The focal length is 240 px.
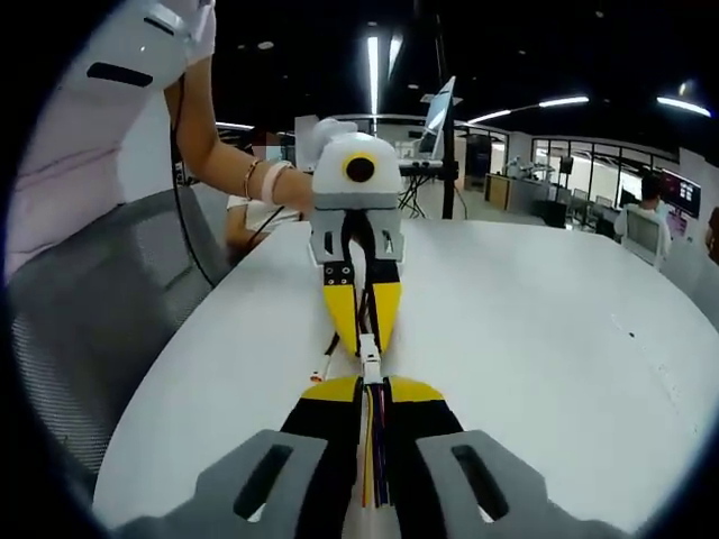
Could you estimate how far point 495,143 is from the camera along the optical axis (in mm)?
5115

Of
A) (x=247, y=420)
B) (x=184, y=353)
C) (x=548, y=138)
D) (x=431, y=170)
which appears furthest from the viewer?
(x=548, y=138)

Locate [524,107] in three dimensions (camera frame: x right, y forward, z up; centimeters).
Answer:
(358.4, 350.3, 383.3)

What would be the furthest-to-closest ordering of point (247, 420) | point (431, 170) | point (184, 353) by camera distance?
point (431, 170) > point (184, 353) > point (247, 420)

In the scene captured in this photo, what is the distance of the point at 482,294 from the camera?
282 millimetres

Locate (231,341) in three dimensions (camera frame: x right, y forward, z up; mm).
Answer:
(-140, 211, -69)

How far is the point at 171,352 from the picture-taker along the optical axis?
185mm

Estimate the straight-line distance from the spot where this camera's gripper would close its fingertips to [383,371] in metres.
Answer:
0.063

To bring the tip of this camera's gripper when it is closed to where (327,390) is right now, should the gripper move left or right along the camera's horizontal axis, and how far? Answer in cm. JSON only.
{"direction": "left", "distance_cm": 2.9}

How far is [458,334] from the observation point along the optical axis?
22.0 centimetres

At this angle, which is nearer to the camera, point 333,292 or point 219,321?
point 333,292

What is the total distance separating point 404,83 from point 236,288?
5367mm

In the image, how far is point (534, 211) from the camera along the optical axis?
4035mm

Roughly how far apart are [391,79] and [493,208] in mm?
3414

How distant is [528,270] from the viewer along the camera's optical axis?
34.1 cm

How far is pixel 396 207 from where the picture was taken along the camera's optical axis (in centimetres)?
21.4

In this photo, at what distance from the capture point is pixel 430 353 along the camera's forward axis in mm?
201

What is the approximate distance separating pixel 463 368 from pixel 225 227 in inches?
38.51

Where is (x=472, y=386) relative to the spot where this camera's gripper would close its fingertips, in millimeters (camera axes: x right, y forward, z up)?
(73, 35, -34)

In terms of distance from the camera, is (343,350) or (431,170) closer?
(343,350)

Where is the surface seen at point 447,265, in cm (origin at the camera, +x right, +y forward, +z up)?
(12.7, 35.9, 1.5)

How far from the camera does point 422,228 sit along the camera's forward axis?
0.540 m

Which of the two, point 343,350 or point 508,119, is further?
point 508,119

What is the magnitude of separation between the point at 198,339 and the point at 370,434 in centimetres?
21.5

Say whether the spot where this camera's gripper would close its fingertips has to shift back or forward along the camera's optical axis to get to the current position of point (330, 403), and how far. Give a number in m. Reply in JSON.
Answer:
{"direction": "back", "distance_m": 0.045}

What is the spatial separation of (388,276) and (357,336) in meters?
0.049

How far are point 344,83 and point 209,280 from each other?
5.169m
